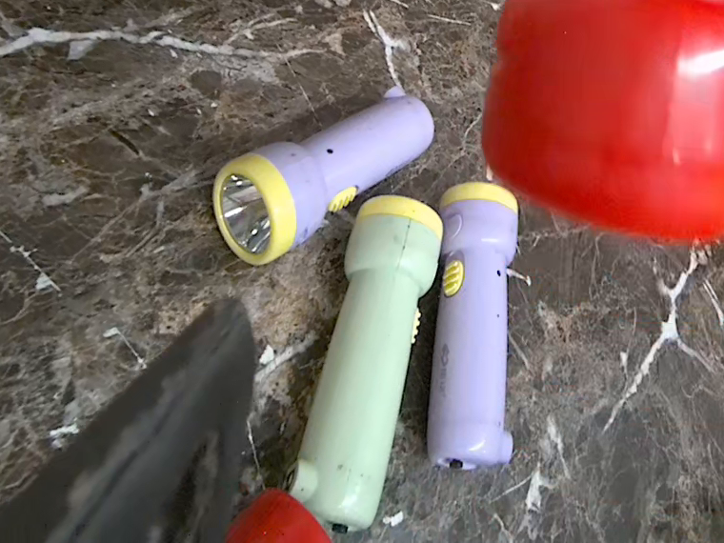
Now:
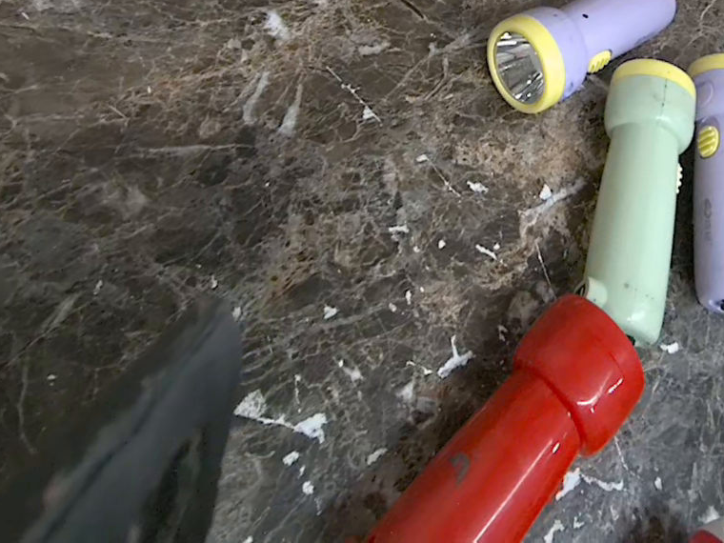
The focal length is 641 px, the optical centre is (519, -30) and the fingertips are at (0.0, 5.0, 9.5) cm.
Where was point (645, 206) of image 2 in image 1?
[372, 367]
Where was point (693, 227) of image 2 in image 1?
[431, 374]
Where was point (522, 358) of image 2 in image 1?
out of view
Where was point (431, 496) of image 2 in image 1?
out of view
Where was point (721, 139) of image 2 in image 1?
[465, 276]
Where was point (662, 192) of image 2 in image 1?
[393, 348]
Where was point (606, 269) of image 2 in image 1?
[320, 448]
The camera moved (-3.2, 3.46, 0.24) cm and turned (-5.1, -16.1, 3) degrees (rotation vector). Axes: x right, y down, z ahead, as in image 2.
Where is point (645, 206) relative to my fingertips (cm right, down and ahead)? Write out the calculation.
Same point in image 1: (372, 367)
Lens distortion: small, but non-square pixels can throw off triangulation
Depth ~ 29.1 cm
Right of the camera ~ 5.7 cm
Down from the camera ~ 10.0 cm
From the fingertips = (right, down, depth) - fingertips = (5.7, 10.0, 29.1) - (0.0, 5.0, 9.5) = (5.7, 5.0, 19.6) cm
If I closed now, would that point be between the fingertips? no
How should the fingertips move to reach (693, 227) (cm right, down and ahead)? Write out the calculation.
Same point in image 1: (431, 374)
Lens distortion: small, but non-square pixels can throw off triangulation
Depth ~ 32.4 cm
Right of the camera ~ 8.8 cm
Down from the camera ~ 12.1 cm
From the fingertips = (right, down, depth) - fingertips = (8.8, 12.1, 32.4) - (0.0, 5.0, 9.5) = (8.8, 7.1, 22.9) cm
If I closed now, would that point be between the fingertips? no
